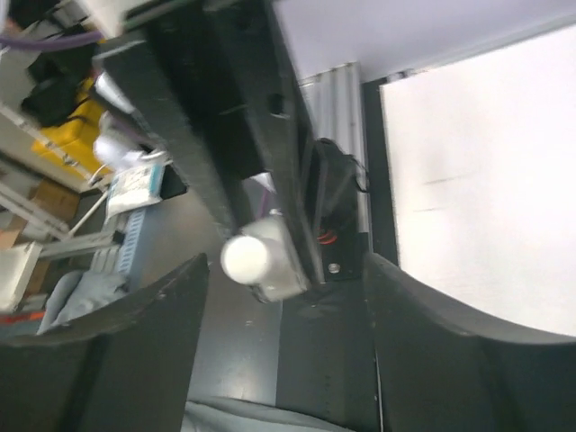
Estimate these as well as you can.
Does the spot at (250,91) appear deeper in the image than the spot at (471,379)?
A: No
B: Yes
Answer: B
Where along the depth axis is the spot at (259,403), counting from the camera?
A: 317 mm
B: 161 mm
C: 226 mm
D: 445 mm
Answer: D
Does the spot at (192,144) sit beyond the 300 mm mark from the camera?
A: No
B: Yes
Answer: A
